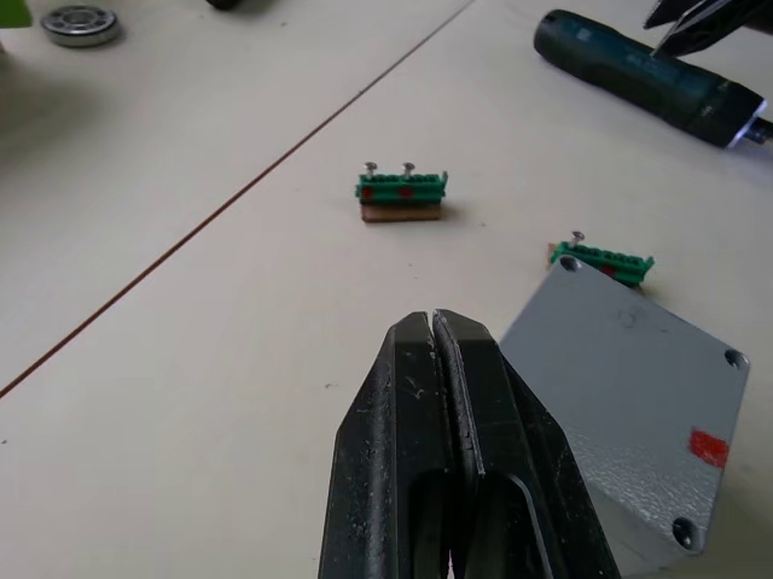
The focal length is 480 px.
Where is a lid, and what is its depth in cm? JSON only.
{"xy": [640, 361], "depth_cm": 15.5}
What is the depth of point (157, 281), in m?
0.216
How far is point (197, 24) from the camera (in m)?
0.356
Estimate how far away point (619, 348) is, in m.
0.157
